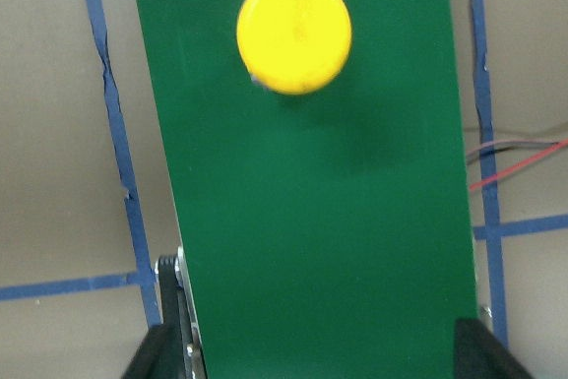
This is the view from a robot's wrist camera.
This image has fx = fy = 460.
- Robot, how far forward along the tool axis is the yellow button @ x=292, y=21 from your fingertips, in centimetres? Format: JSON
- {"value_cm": 3.9}
